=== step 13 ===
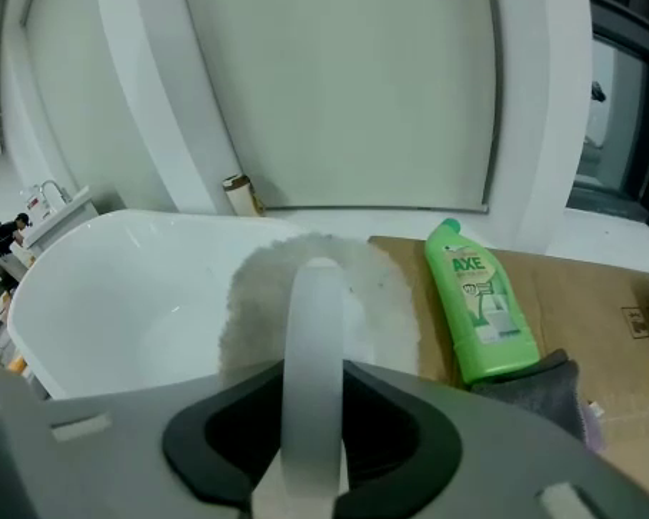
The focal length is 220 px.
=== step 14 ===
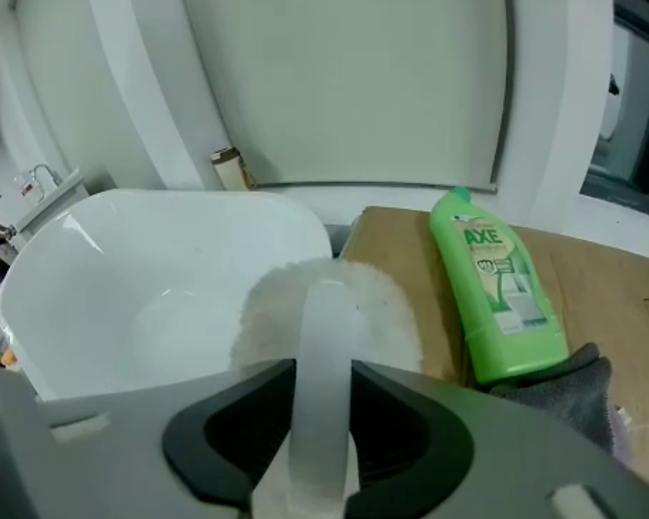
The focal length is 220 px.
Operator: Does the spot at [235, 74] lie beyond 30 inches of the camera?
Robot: no
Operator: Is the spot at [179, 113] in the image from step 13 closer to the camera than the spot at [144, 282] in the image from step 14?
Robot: yes
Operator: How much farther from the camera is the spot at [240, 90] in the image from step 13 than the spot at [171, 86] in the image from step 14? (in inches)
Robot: 4.6 inches
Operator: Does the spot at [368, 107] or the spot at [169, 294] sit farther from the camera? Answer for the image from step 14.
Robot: the spot at [169, 294]
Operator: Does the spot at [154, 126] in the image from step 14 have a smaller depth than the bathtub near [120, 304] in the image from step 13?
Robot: yes
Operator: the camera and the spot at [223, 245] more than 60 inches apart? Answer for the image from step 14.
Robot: no
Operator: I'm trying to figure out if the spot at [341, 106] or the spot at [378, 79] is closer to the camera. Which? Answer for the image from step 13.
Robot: the spot at [378, 79]
